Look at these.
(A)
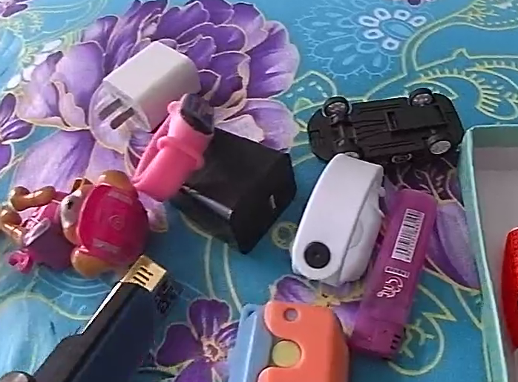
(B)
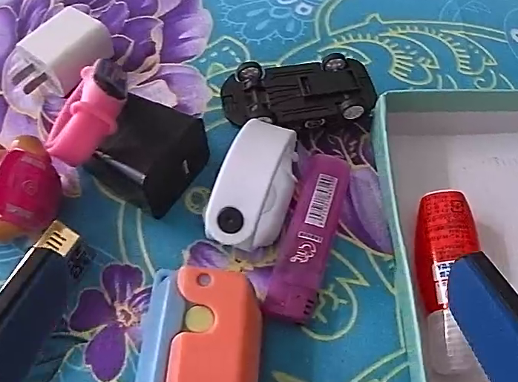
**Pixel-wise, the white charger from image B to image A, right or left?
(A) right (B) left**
A

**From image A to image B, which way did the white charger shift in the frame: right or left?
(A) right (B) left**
B

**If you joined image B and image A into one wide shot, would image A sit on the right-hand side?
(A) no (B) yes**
A

